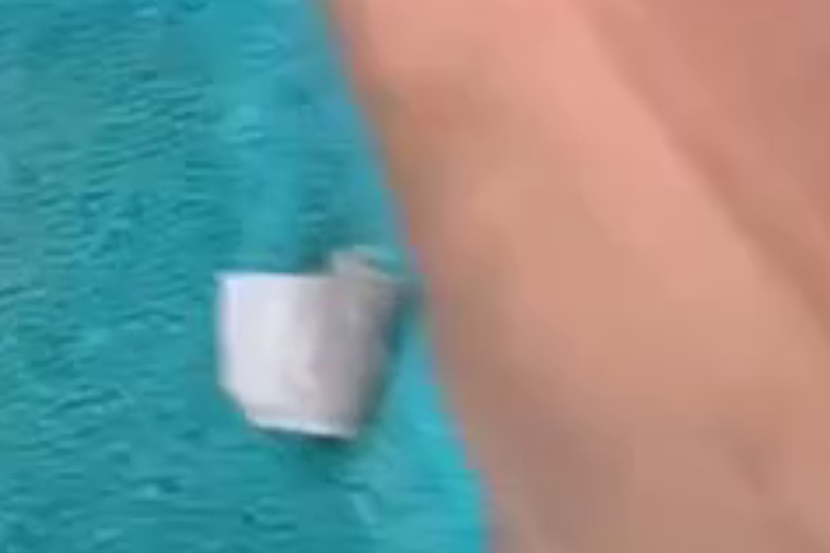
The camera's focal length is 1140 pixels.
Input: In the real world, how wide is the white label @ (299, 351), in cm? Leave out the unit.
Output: 2.3
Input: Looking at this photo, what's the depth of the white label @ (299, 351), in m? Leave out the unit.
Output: 0.154
